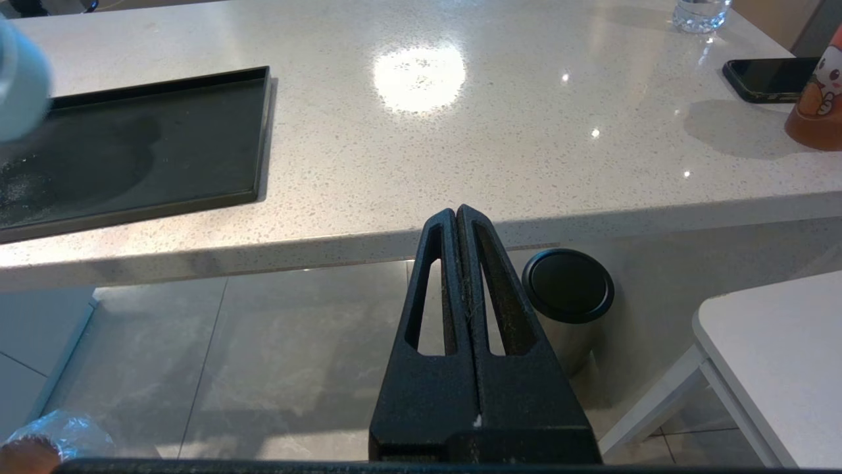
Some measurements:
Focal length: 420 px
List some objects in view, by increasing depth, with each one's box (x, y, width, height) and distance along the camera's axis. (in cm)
- white stool: [599, 272, 243, 197]; 39.8 cm
- black rectangular tray: [0, 66, 272, 177]; 46.8 cm
- black smartphone: [723, 57, 97, 46]; 48.1 cm
- clear plastic bag: [7, 410, 109, 51]; 83.4 cm
- trash can: [522, 249, 92, 128]; 93.8 cm

